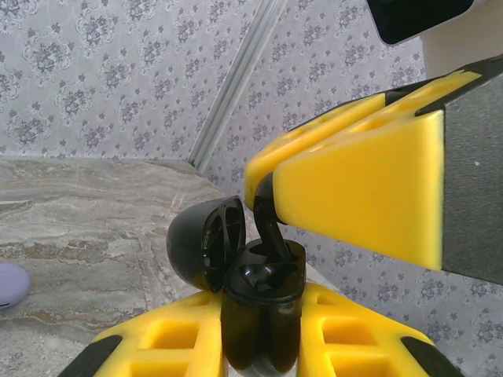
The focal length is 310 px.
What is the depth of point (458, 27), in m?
0.10
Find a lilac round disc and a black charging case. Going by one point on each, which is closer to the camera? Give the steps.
Lilac round disc: at (12, 283), depth ~ 29.5 cm
Black charging case: at (263, 331), depth ~ 7.1 cm
Comparison: 7.1 < 29.5
Closer: black charging case
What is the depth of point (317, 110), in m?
0.72
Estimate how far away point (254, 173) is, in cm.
8.4
